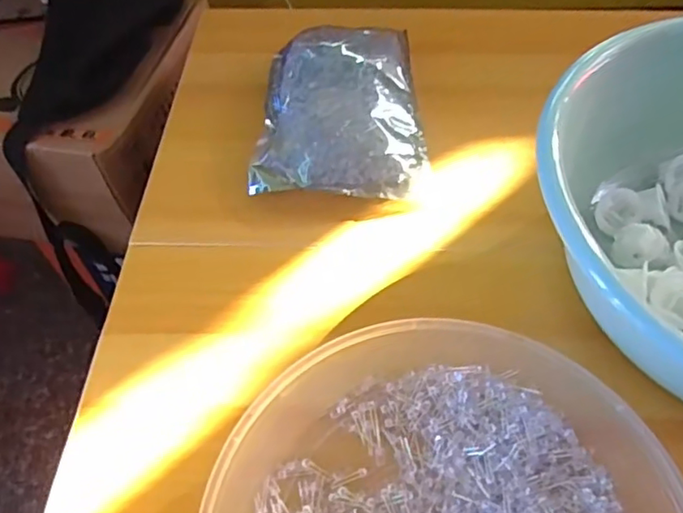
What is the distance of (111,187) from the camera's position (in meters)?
0.567

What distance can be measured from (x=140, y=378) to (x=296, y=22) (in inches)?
14.00

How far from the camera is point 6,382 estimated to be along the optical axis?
918mm

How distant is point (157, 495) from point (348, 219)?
21.6cm

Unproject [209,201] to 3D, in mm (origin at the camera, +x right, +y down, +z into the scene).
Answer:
(-97, -40, 427)

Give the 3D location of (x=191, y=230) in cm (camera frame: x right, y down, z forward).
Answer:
(-10.8, -1.8, 41.4)

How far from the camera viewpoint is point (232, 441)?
0.294 meters

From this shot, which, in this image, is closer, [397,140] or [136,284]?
[136,284]

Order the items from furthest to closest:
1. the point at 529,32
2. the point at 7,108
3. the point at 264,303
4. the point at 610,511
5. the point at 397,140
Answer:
the point at 7,108 > the point at 529,32 > the point at 397,140 > the point at 264,303 > the point at 610,511

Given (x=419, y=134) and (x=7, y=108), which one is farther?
(x=7, y=108)

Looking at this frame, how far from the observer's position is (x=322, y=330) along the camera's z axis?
371 mm

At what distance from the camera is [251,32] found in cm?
53.2

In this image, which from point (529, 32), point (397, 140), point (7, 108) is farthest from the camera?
point (7, 108)

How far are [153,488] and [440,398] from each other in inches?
6.58

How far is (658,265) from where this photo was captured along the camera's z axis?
0.374 metres

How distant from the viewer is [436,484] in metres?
0.309

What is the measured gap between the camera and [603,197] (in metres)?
0.394

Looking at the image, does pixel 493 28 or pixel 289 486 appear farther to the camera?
pixel 493 28

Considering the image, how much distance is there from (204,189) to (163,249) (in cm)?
5.7

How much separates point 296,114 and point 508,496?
11.80 inches

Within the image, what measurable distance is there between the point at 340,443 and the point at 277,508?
48mm

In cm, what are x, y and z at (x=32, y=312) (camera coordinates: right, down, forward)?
(-53.4, 9.6, 99.9)

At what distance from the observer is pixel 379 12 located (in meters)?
0.524
